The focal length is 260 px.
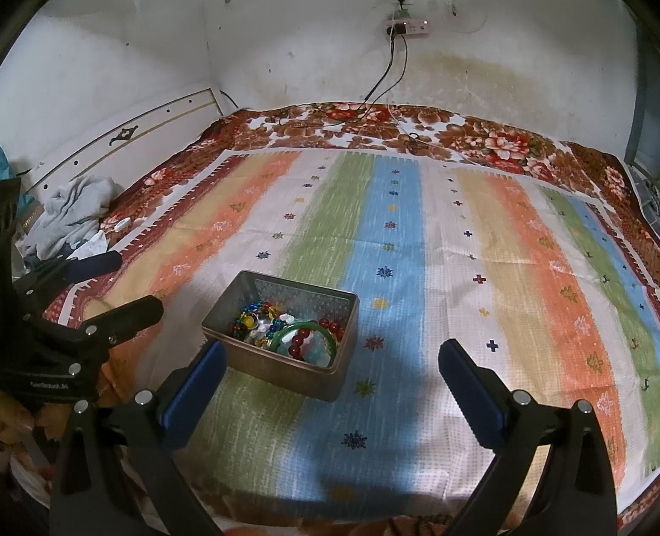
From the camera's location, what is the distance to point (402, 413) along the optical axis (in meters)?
0.224

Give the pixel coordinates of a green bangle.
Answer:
[286, 330]

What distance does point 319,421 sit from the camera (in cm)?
22.4

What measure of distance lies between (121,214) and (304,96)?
94.5 cm

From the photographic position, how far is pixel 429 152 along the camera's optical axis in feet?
2.414

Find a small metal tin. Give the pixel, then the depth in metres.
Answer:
(265, 362), 0.228 metres

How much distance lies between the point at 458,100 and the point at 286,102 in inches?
31.65

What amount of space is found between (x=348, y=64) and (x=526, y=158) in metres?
0.821

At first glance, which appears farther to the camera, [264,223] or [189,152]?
[189,152]

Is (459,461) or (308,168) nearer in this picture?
(459,461)

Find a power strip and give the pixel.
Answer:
(409,27)

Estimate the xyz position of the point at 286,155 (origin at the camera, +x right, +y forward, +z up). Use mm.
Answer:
(-133, 746, 343)

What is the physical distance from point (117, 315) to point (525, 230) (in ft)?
2.053

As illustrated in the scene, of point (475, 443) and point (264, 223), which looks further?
point (264, 223)

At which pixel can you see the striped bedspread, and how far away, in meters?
(462, 258), 0.385 meters

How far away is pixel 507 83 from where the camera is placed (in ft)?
2.249

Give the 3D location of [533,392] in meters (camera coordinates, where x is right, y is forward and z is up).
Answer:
(0.234, 0.209, -0.144)

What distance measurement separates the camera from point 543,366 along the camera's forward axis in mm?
229

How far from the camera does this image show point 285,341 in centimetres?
29.0

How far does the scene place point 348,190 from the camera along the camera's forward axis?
560mm

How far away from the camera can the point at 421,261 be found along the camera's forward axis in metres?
0.387
